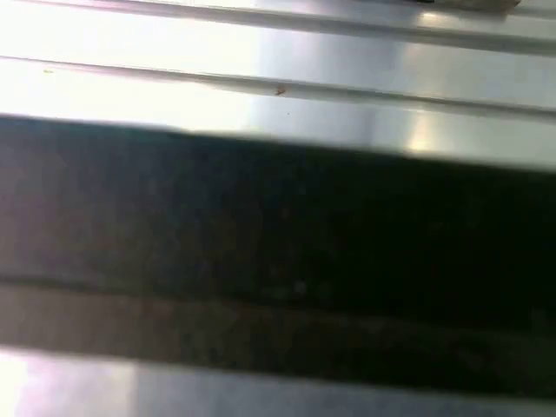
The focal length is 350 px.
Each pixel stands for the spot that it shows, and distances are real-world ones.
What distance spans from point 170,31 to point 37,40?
7.6cm

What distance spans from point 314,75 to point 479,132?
100 millimetres

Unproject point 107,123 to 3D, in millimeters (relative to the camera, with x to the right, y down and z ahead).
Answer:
(-98, -52, 200)

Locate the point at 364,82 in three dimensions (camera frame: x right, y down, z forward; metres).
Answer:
(0.051, -0.074, 0.198)

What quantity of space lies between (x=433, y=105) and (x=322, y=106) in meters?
0.06

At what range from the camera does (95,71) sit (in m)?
0.20

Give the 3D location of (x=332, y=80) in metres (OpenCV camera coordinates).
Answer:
(0.032, -0.076, 0.198)

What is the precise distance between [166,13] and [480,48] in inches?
7.22

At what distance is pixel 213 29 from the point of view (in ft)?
0.65

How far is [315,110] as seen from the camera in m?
0.20

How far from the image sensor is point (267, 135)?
0.20 m

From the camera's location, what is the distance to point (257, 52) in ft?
0.65

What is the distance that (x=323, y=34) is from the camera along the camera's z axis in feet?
0.65

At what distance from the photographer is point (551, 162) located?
0.19 metres

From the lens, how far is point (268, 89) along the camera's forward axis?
201 mm

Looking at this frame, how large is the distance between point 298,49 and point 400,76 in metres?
0.06

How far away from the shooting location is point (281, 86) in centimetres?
20.1

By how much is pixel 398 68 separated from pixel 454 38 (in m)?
0.04
